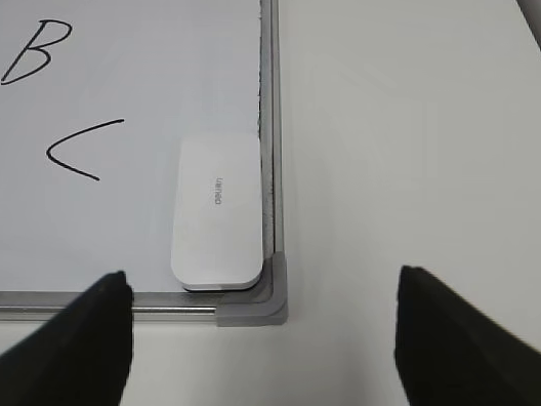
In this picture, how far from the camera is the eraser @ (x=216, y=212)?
35.5 cm

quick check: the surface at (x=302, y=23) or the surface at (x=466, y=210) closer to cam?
the surface at (x=466, y=210)

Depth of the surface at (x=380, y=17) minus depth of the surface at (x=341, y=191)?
12.4 cm

